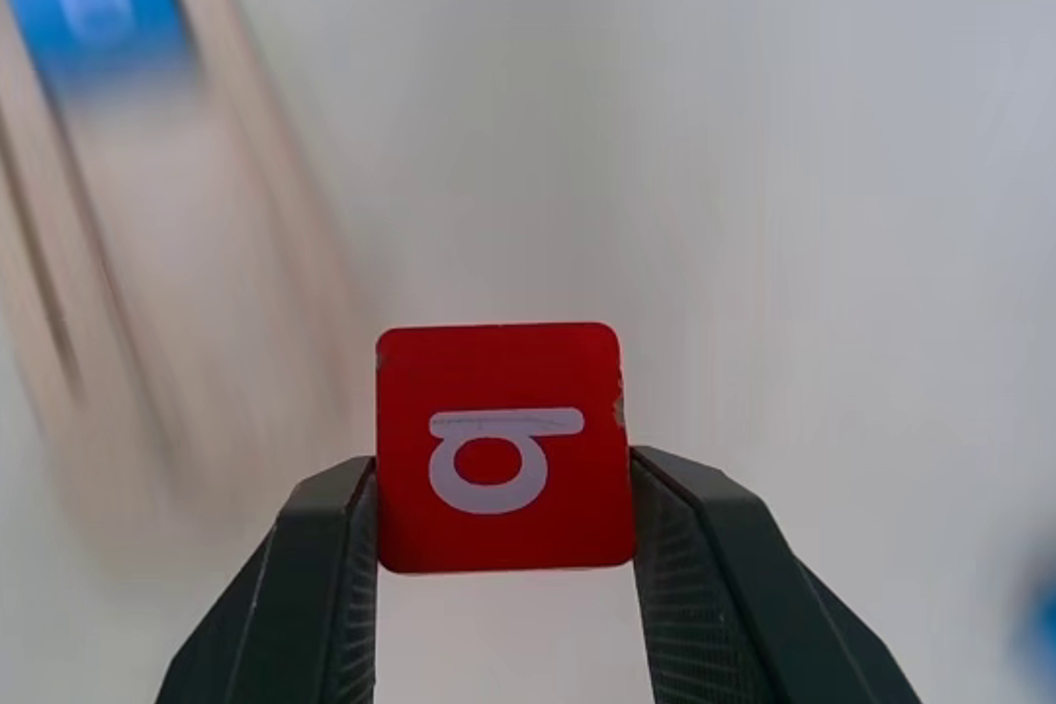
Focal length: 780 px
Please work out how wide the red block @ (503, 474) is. Approx. 1.2 inches
